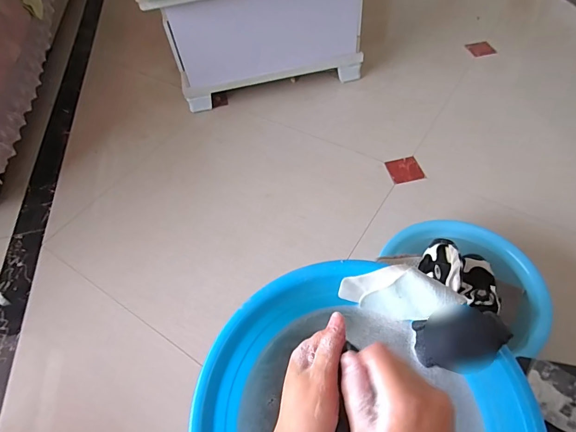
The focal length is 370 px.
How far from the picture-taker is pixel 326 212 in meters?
1.079

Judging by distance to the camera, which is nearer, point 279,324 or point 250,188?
point 279,324

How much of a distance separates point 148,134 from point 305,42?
650mm

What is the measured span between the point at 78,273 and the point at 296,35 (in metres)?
1.021

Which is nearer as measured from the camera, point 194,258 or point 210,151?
point 194,258

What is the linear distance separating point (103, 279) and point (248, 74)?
33.39 inches

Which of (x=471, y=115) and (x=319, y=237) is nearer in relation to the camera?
(x=319, y=237)

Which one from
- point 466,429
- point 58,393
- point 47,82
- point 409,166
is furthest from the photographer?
point 47,82

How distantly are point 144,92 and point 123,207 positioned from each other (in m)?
0.674

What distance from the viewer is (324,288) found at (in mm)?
509

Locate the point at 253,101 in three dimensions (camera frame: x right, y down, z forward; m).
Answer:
(-0.132, -0.441, 1.407)

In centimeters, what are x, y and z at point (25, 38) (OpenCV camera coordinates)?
(-96.3, -65.3, 134.6)

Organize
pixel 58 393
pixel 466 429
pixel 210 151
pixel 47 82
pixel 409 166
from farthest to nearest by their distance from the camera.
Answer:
pixel 47 82 > pixel 210 151 > pixel 409 166 > pixel 58 393 > pixel 466 429

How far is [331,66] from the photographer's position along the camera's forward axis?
134.8cm

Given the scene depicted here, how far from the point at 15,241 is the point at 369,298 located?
1103 mm

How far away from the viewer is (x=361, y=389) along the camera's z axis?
0.274 metres

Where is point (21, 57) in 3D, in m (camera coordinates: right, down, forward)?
(-0.956, -0.569, 1.313)

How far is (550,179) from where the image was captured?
112.0 cm

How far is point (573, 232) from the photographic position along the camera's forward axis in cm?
95.6

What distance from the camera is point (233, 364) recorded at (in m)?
0.465

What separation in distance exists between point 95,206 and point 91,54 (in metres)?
0.975

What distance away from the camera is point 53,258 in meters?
1.037

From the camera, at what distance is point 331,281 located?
0.504m
